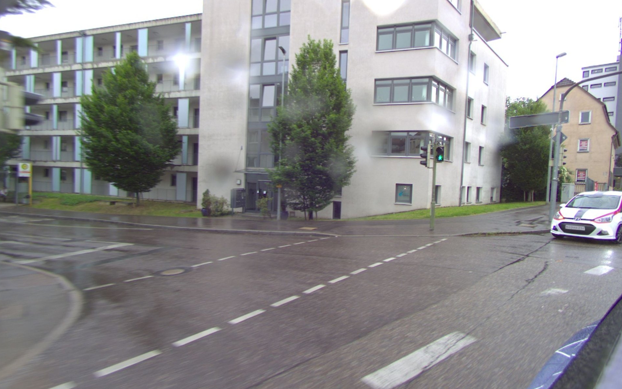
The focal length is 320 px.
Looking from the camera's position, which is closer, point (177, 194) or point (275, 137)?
point (275, 137)

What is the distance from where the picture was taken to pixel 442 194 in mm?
18918

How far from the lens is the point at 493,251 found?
802 cm

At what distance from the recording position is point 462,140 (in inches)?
825

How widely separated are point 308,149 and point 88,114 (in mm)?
14950

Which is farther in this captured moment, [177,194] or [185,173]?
[185,173]

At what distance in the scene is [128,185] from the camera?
71.8 feet

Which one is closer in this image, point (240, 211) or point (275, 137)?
point (275, 137)

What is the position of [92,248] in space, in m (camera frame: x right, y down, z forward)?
(-6.56, 1.57, 9.67)

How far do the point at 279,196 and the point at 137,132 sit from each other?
1158cm

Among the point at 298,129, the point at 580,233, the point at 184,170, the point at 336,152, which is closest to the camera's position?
the point at 580,233

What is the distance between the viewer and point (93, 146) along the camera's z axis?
20602 mm

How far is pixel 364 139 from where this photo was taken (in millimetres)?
18998

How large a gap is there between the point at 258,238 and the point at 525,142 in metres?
22.5

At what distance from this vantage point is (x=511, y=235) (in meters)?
11.2

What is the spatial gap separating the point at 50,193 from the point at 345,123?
28071mm

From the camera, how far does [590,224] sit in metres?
9.55

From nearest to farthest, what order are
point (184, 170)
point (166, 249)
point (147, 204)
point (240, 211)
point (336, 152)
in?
point (166, 249) → point (336, 152) → point (240, 211) → point (147, 204) → point (184, 170)

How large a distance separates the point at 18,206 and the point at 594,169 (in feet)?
169

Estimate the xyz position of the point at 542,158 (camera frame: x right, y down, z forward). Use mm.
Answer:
(17003, -2529, 24085)

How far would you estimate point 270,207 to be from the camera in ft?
57.2

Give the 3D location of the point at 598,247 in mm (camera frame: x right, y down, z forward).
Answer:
(7842, 1384, 8996)

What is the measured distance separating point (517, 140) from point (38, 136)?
145 feet
